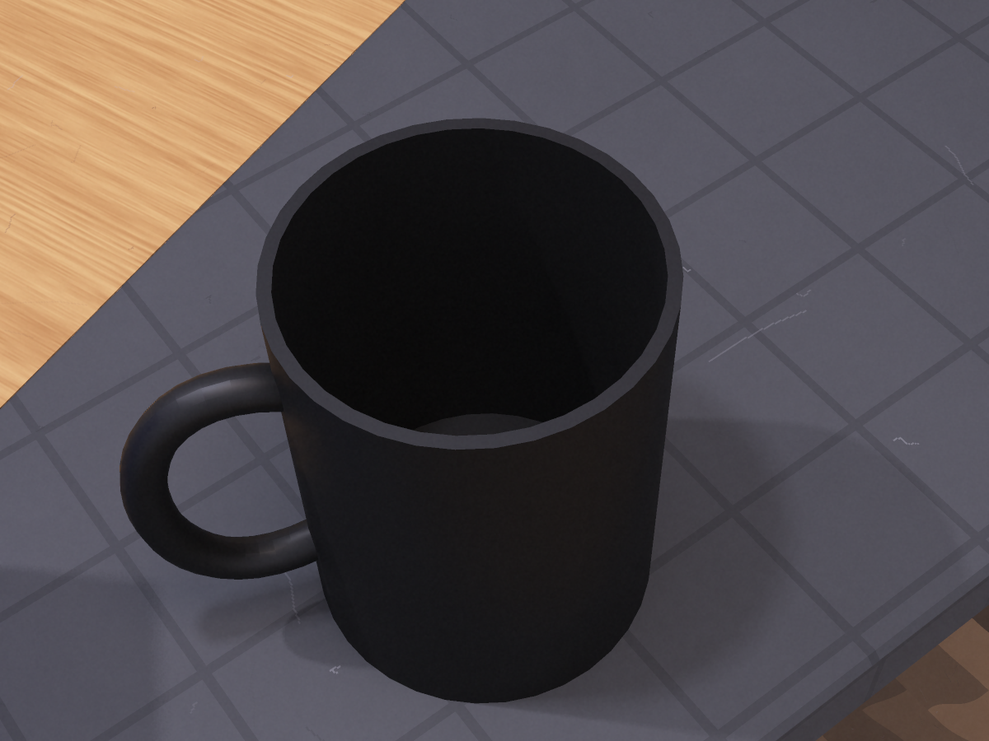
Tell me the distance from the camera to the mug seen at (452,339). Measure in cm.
38.8 cm
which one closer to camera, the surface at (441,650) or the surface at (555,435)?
the surface at (555,435)
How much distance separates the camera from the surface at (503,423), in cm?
41.4 cm
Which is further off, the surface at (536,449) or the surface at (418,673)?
the surface at (418,673)
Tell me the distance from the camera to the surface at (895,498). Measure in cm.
40.2 cm
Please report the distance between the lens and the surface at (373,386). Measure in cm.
38.7 cm
